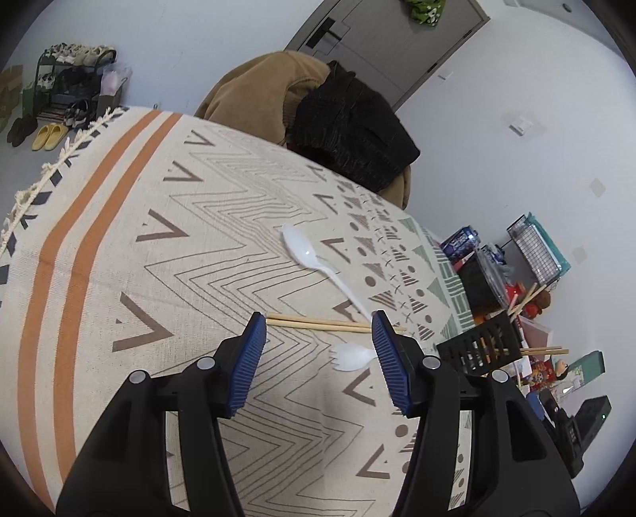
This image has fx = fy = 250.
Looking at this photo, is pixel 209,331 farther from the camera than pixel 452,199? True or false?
false

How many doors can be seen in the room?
There is one door in view.

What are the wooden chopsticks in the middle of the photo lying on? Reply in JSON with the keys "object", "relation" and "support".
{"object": "wooden chopsticks", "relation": "on", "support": "tablecloth"}

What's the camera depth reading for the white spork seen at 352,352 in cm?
22.7 centimeters

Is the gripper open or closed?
The gripper is open.

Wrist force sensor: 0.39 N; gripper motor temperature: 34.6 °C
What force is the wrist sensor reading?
0.39 N

